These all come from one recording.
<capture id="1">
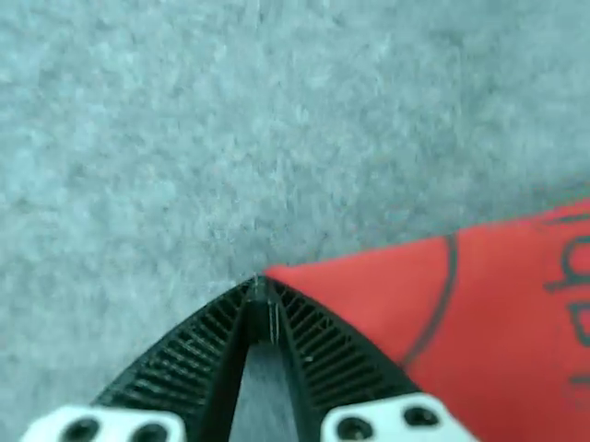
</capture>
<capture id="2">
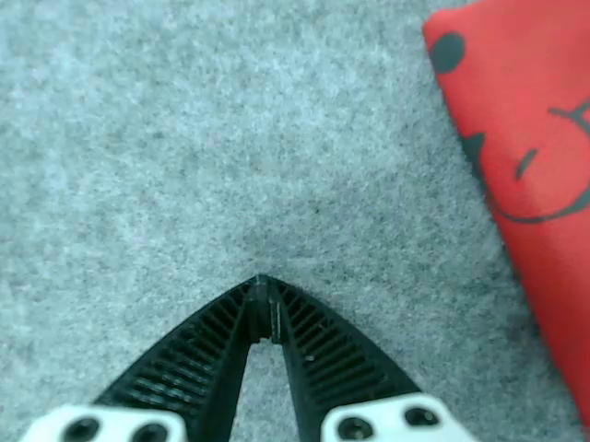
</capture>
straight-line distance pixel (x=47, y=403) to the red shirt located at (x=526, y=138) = 152 mm.
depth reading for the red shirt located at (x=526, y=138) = 100 mm.
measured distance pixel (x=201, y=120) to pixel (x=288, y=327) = 60 mm.
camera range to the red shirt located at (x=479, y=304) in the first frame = 121 mm.
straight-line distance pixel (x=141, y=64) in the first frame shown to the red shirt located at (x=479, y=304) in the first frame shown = 121 mm.
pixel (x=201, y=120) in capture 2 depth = 115 mm.
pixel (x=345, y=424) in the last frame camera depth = 74 mm.
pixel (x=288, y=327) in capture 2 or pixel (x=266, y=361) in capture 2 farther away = Pixel (x=266, y=361) in capture 2.
